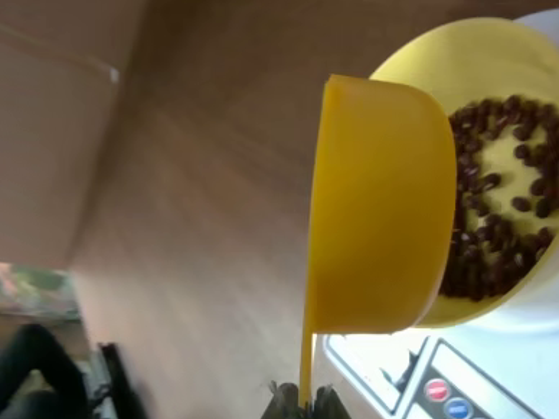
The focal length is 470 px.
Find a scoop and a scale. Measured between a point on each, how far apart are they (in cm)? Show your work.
Scoop: pixel (382, 193), depth ~ 10.2 cm
Scale: pixel (494, 390), depth ~ 20.9 cm
Offset in the image plane ~ 10.3 cm
Depth offset = 20.9 - 10.2 = 10.7 cm
Distance = sqrt(offset in the image plane**2 + depth offset**2) = sqrt(10.3**2 + 10.7**2) = 14.9 cm
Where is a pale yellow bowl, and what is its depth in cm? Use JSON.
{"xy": [481, 58], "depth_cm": 18.8}
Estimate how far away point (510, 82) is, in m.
0.195
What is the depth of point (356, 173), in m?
0.102
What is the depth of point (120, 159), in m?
0.774
